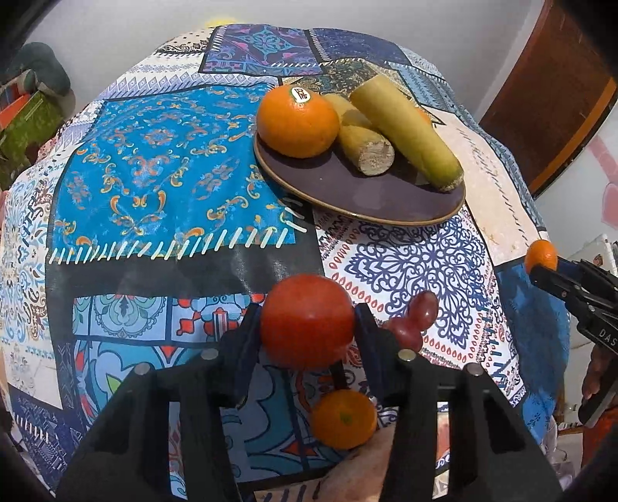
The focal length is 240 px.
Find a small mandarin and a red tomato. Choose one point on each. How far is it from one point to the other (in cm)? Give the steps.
Small mandarin: at (343, 419), depth: about 8.9 cm
Red tomato: at (304, 309), depth: about 9.7 cm
Offset across the image: about 5.7 cm
Depth offset = 9.7 - 8.9 = 0.8 cm
Straight-line distance = sqrt(offset across the image^2 + depth offset^2) = sqrt(5.7^2 + 0.8^2) = 5.8 cm
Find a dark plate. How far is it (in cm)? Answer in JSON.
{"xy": [347, 185], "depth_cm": 17.3}
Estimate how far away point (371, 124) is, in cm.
16.8
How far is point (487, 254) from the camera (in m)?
0.18
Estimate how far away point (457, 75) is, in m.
1.14
